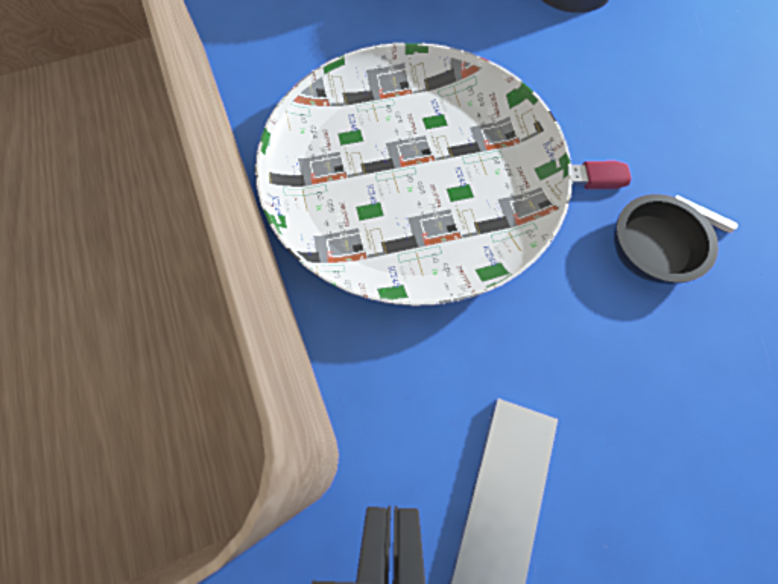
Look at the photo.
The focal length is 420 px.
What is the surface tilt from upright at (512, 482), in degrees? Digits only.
90

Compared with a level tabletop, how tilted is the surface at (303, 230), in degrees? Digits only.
26

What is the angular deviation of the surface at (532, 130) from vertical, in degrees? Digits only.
59

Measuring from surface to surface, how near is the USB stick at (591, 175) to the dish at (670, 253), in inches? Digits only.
0.6

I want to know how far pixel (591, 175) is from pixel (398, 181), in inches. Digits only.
4.5

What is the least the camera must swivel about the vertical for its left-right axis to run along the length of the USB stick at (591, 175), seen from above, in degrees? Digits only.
1

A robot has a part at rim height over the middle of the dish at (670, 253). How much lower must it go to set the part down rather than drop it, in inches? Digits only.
0.4

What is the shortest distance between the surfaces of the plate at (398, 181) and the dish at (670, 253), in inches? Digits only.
1.2

